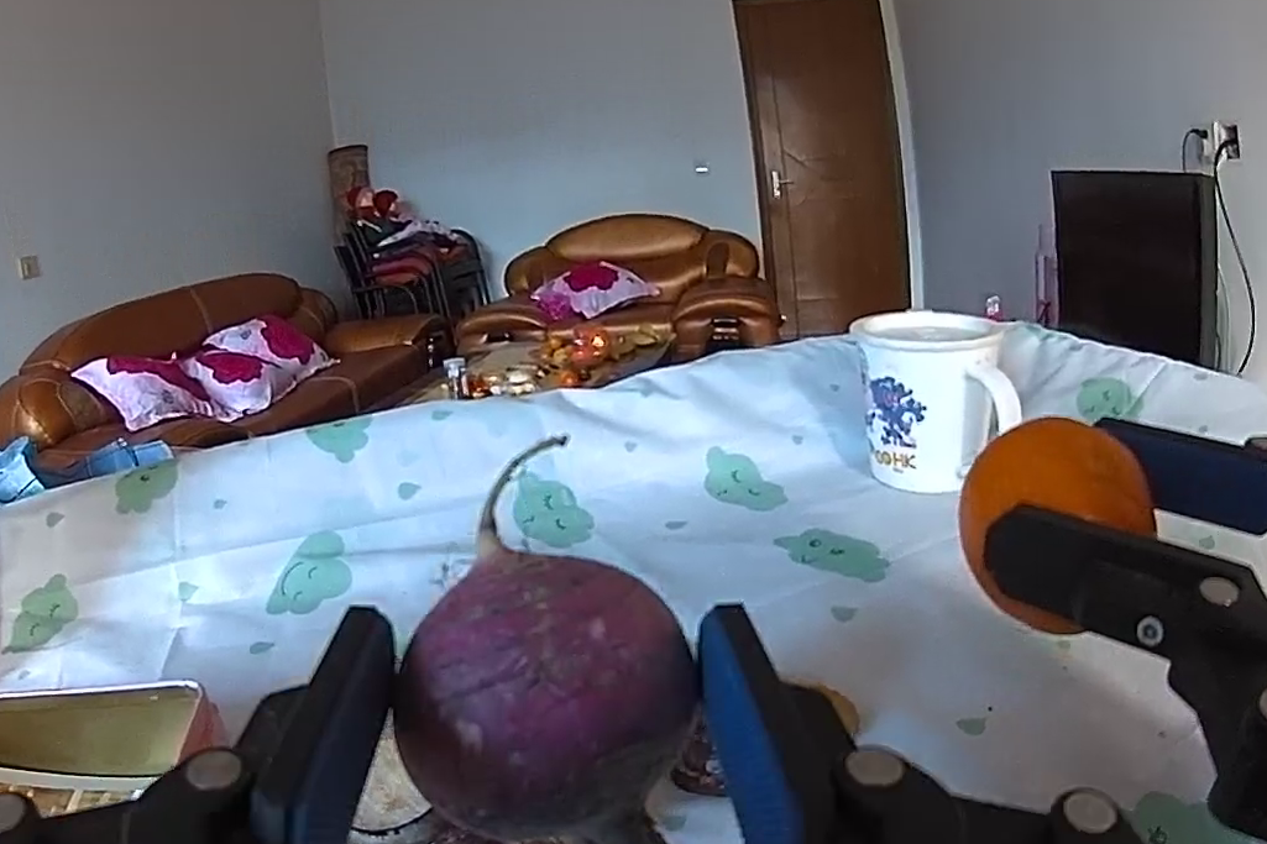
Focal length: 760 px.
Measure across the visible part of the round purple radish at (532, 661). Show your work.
Physical span ~ 4.5 cm
Edges: (405, 657), (695, 667)
Span in the image = sqrt((695 - 405)**2 + (667 - 657)**2) = 290 px
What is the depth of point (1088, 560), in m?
0.10
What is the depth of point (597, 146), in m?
4.22
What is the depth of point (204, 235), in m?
3.43
